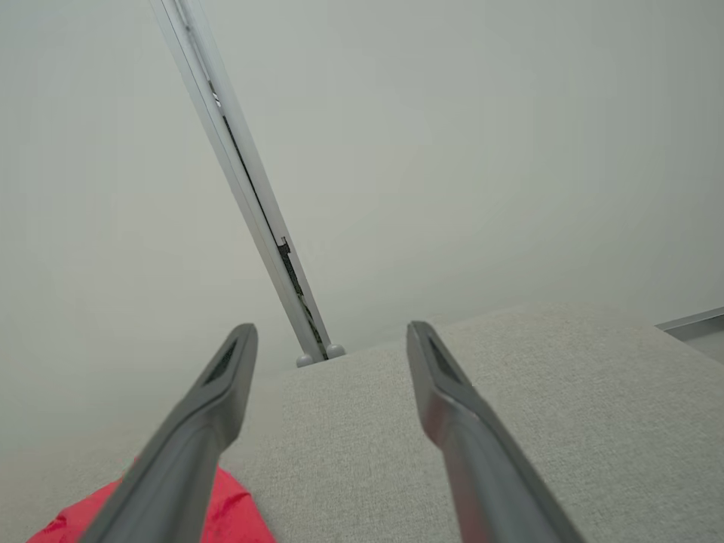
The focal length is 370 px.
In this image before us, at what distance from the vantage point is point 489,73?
2.215ft

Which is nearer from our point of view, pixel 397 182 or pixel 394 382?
pixel 394 382

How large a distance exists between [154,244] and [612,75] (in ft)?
2.908

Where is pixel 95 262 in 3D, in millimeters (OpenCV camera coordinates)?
(-546, -21, 713)

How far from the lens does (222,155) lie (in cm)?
68.3

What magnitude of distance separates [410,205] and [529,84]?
278 millimetres

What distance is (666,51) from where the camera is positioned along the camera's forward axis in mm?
677

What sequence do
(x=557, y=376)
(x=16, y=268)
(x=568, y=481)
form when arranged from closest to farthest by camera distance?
(x=568, y=481)
(x=557, y=376)
(x=16, y=268)

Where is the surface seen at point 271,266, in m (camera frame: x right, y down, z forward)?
(-0.188, -0.010, 0.752)

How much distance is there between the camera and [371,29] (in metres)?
0.643

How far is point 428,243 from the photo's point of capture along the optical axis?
76.1 cm

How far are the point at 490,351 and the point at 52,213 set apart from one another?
32.26 inches

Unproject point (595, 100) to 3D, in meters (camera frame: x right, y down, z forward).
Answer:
(0.403, -0.296, 0.697)

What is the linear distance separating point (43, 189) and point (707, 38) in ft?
3.992

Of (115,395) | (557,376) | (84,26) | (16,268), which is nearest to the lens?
(557,376)

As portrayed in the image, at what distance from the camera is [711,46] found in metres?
0.678

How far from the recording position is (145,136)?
0.659m

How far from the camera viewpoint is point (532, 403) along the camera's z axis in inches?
13.07

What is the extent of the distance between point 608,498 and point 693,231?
76.6cm

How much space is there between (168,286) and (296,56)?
49.8 cm

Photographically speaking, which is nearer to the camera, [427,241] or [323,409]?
[323,409]

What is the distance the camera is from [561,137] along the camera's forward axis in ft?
2.342

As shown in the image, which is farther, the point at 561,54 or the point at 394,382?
the point at 561,54
